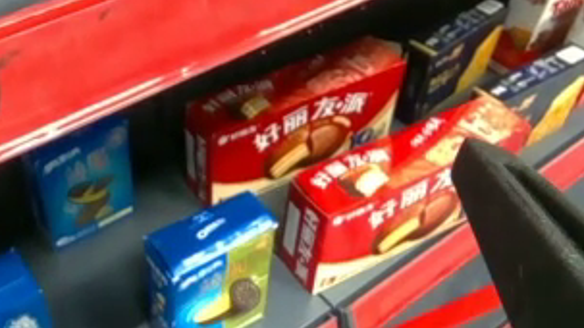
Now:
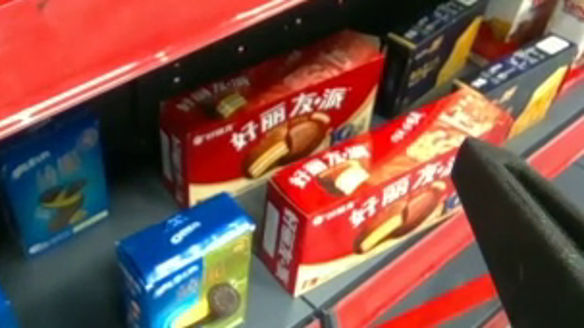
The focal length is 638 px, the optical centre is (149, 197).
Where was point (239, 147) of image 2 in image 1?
[262, 148]
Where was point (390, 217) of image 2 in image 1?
[408, 219]
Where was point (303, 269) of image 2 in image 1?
[322, 267]
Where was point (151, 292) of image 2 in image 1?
[177, 284]
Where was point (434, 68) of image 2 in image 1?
[454, 75]
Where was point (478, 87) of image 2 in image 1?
[498, 95]
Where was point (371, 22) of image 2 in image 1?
[393, 29]
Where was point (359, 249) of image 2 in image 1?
[377, 250]
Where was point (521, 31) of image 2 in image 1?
[541, 41]
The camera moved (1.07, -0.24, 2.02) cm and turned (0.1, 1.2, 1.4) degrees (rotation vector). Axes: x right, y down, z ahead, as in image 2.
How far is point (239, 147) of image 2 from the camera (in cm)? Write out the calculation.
Match in image 1: (262, 148)
Lens distortion: small
Without the rotation = (262, 148) rotated by (-0.1, -1.2, -1.4) degrees = (247, 147)
Shift in x = 247 − 239 = 8 px, too small to triangulate
Estimated depth ≈ 60.6 cm
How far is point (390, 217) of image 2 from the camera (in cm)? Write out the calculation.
Match in image 1: (408, 219)
Lens distortion: small
Without the rotation = (408, 219) rotated by (-0.1, -1.2, -1.4) degrees = (393, 214)
Shift in x = 393 − 390 = 3 px, too small to triangulate
Estimated depth ≈ 56.0 cm
